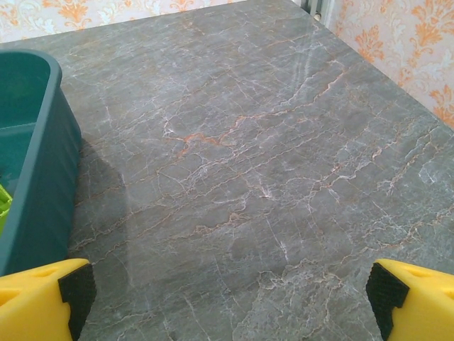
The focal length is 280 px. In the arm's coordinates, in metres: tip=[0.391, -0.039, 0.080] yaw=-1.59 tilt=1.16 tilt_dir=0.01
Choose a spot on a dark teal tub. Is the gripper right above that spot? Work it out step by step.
Dark teal tub: pixel (40, 131)
Spot straight below the gripper: (239, 318)
Offset right in the image ≈ -0.100 m
Offset up in the image ≈ 0.073 m
Image right, in the arm's axes = (cos(yaw), sin(yaw)) = (cos(-1.59), sin(-1.59)) = (-0.019, -1.000)
Image up, in the arm's axes = (-sin(yaw), cos(yaw)) = (1.000, -0.019)
Move = offset right × image right + offset up × image up = -0.100 × (-0.019, -1.000) + 0.073 × (1.000, -0.019) = (0.075, 0.099) m
New position = tip + move = (0.391, -0.039) + (0.075, 0.099) = (0.466, 0.060) m
Length of the move = √(0.075² + 0.099²) = 0.124 m
Lined up (within 0.02 m)? 0.124 ≥ 0.02, so no
